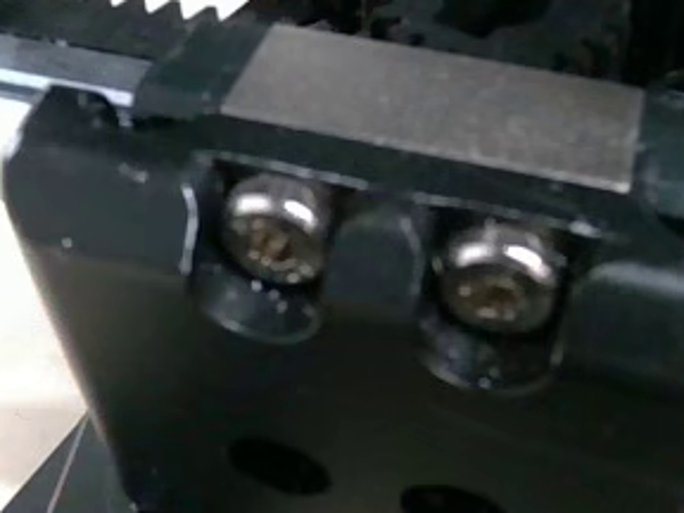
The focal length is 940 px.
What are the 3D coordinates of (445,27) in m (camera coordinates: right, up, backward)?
(0.007, 0.015, -0.060)

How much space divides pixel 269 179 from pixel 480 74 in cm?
1.4

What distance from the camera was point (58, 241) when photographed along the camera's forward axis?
0.054 meters

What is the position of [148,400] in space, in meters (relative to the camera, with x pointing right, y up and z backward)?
(-0.012, -0.009, -0.059)

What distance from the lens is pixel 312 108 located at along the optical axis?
0.055m

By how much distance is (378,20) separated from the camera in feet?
0.200

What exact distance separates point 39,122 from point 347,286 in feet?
0.067

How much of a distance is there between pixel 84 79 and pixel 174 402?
0.068ft

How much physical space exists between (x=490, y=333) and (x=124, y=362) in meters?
0.022

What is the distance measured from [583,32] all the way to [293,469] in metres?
0.033

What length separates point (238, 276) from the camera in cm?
5.5

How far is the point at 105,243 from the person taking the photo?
54 millimetres

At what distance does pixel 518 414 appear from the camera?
5.3 cm

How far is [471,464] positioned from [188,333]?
1.8 cm

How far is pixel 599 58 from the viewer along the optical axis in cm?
6.0

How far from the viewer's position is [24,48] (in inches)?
2.41

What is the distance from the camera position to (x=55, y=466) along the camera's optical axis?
0.073 metres

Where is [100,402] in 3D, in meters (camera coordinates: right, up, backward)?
(-0.016, -0.010, -0.061)
